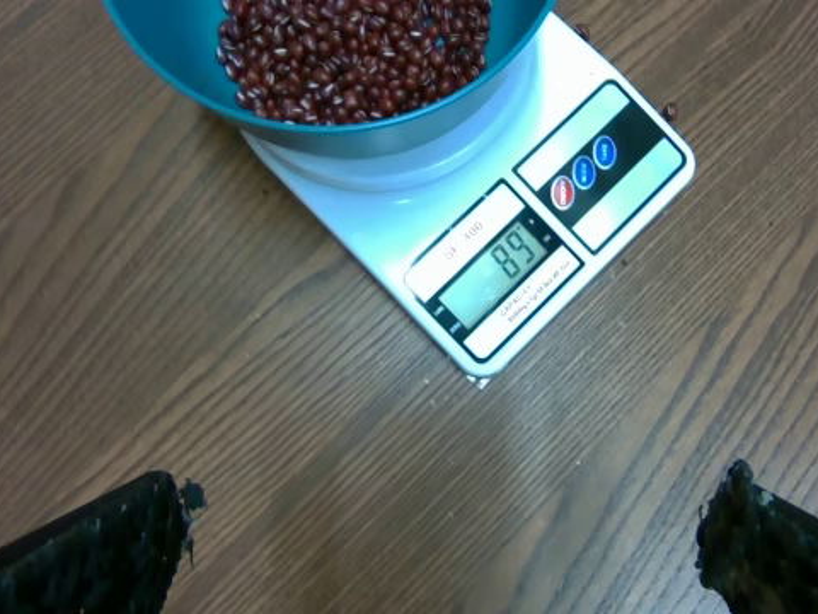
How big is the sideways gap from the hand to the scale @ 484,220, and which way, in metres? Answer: Right 0.014 m
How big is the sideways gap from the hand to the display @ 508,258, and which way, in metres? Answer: Right 0.025 m
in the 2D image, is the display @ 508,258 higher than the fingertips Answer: Yes
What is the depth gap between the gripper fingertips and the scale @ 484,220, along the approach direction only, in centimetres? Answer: ~17.6 cm
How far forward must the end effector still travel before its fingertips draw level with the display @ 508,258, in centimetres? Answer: ~16.8 cm
